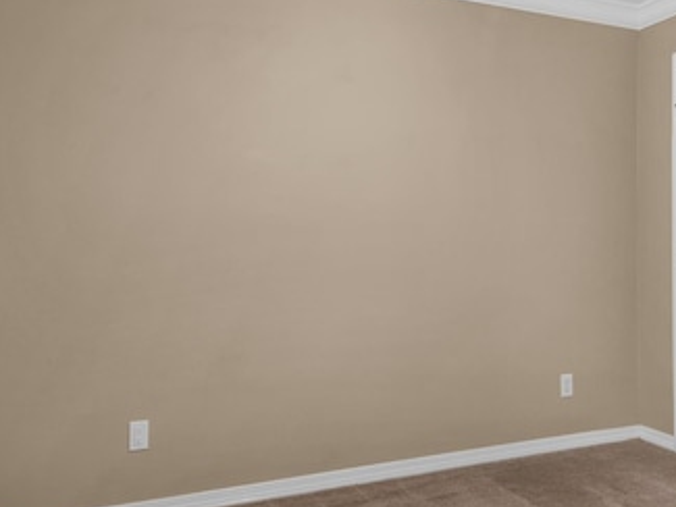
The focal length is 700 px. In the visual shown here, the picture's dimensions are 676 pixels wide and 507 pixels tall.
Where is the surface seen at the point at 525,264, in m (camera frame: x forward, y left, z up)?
(3.75, -1.04, -0.06)

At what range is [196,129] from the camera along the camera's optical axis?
3151mm

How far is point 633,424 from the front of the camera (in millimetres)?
3987

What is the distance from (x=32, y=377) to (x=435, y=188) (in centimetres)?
199

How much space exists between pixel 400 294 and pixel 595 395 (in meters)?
1.39

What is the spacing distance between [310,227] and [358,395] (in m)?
0.85

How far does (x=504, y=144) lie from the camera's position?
12.1ft

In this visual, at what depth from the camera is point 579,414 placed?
3.87 meters

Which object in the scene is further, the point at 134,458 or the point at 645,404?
the point at 645,404

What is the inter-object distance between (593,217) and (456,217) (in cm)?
90

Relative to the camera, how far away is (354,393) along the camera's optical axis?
134 inches

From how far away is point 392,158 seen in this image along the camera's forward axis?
11.4 ft

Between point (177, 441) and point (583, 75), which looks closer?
point (177, 441)

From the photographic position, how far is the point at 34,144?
116 inches

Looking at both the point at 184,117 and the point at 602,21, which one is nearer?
the point at 184,117

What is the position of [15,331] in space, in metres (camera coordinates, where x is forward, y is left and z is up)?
(2.93, 1.25, -0.30)

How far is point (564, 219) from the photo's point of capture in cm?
383

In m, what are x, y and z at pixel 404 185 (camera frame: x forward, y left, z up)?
(3.50, -0.34, 0.34)

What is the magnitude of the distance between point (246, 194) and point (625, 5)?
2.46 metres

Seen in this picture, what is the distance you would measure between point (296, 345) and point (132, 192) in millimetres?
994

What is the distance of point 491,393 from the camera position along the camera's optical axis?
145 inches
